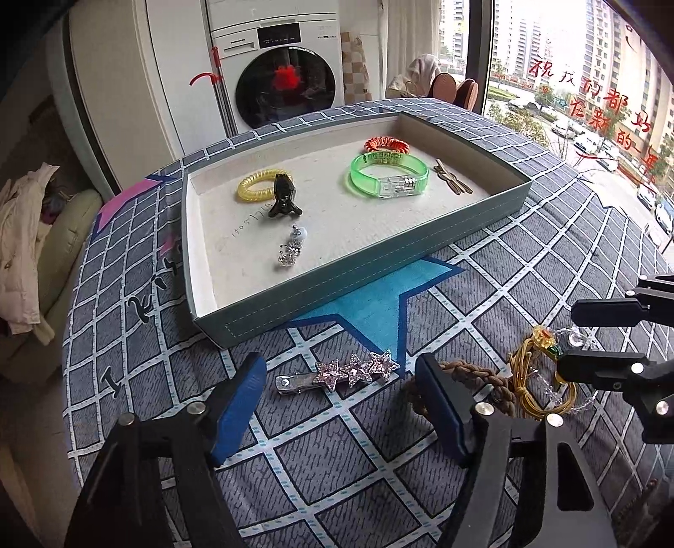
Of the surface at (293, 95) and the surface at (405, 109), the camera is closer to the surface at (405, 109).
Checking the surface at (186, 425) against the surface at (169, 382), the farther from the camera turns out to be the surface at (169, 382).
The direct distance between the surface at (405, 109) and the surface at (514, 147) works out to 22.2 cm.
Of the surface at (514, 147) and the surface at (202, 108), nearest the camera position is the surface at (514, 147).
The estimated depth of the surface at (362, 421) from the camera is 11.5 cm.
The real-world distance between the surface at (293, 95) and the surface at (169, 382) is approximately 130.2 cm.
